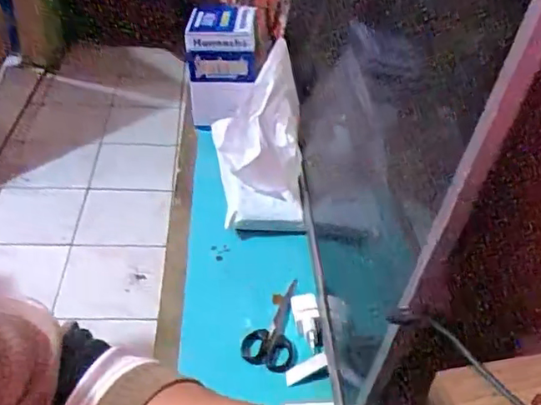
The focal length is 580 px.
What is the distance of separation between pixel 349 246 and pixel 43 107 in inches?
45.51

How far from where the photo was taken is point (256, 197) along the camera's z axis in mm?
876

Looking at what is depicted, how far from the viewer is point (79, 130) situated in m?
1.831

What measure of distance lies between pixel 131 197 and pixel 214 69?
99.8 cm

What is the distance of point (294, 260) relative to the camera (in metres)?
0.892

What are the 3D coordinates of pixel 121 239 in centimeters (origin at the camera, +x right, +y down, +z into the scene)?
(-49.0, 12.2, 189.8)

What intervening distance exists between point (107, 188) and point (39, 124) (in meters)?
0.299

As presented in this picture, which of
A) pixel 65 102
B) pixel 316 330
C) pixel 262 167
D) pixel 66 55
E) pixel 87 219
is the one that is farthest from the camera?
pixel 87 219

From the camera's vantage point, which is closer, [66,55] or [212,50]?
[212,50]

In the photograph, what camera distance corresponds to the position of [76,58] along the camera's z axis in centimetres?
158.9

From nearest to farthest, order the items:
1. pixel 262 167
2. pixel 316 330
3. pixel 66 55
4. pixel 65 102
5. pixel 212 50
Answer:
pixel 316 330, pixel 262 167, pixel 212 50, pixel 66 55, pixel 65 102

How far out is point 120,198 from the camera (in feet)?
6.264

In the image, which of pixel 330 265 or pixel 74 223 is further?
pixel 74 223

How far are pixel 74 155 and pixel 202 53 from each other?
0.980m

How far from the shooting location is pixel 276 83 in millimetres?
871

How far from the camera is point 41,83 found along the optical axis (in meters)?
1.606

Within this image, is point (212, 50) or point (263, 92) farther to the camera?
point (212, 50)

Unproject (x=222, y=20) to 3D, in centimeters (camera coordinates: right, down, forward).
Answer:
(-8.2, -31.2, 98.7)

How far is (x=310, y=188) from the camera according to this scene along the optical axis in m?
0.903

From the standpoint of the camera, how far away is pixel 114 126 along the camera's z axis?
1.792 metres

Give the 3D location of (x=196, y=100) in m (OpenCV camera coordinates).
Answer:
(-0.134, -0.186, 1.047)

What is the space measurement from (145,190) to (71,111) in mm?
339

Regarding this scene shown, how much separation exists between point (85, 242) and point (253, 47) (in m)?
1.155
